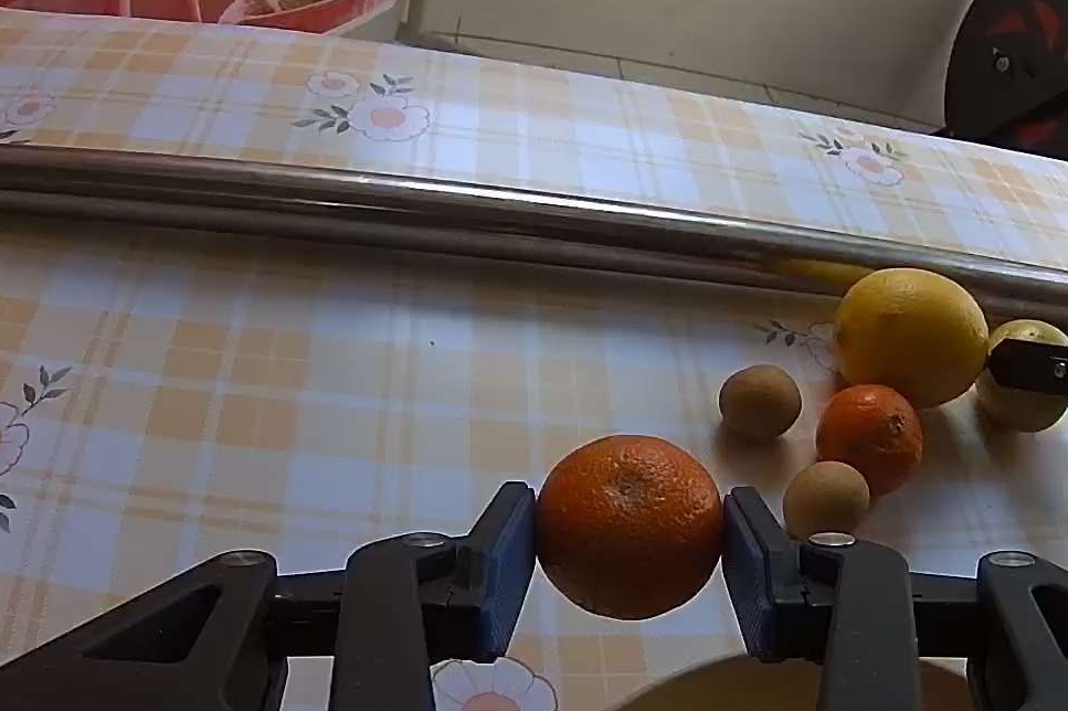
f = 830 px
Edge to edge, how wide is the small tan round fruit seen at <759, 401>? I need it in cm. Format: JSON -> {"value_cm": 2.9}
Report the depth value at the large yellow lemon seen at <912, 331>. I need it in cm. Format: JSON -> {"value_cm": 28.8}
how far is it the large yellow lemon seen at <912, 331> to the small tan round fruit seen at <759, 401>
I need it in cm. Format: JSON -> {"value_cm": 6.4}
